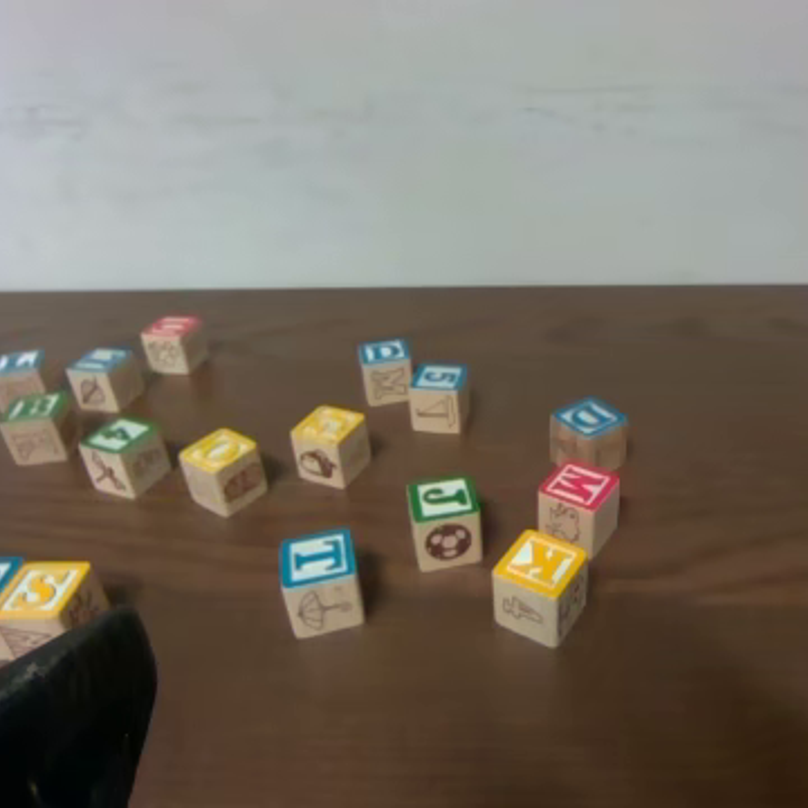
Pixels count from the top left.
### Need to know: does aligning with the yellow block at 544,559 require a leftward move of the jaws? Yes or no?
no

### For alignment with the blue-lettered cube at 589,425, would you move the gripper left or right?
right

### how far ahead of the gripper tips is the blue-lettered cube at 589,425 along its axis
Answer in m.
about 0.27 m

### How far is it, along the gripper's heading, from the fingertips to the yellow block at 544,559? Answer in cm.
about 17 cm

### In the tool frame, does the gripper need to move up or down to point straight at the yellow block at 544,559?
down

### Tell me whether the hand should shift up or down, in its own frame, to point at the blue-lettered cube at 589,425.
down

